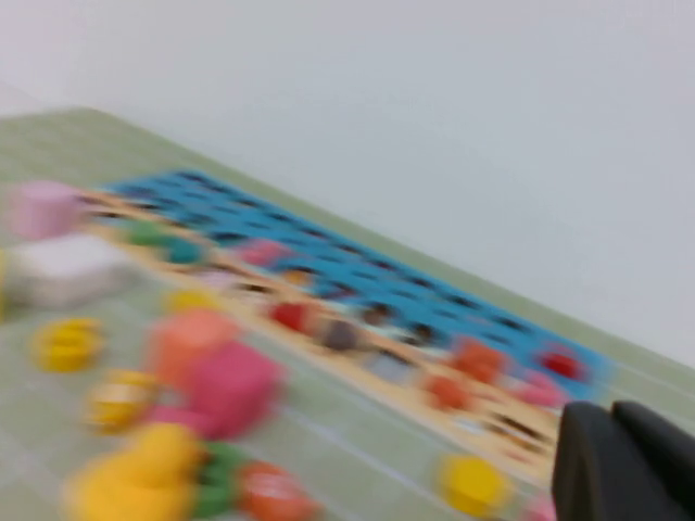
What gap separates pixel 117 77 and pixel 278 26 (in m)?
0.216

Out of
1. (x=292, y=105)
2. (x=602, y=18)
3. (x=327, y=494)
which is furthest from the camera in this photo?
(x=292, y=105)

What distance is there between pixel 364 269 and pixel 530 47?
0.659 ft

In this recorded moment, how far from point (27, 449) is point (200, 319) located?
10.1cm

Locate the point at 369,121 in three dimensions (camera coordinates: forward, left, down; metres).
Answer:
(0.556, -0.026, -0.125)

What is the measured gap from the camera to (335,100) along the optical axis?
568mm

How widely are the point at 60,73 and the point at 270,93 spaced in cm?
29.2

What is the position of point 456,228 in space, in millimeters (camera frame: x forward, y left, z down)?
(544, -98, -33)

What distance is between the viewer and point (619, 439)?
0.318ft

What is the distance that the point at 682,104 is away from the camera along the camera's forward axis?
0.433 metres

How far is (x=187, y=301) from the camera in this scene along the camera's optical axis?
0.408 metres

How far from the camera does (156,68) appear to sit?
665mm

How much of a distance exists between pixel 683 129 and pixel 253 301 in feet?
1.003

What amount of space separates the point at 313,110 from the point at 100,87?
27.4 centimetres

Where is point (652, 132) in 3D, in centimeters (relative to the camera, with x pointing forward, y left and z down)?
(44.7, -21.2, -9.2)

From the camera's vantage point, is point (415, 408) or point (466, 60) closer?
point (415, 408)

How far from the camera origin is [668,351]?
48.8 centimetres

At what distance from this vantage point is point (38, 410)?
0.314 m

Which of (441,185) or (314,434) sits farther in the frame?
(441,185)

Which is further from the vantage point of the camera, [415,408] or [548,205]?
[548,205]

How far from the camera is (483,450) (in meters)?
0.348

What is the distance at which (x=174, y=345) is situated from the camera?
1.102 feet

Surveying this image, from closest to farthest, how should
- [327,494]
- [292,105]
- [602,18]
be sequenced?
[327,494]
[602,18]
[292,105]
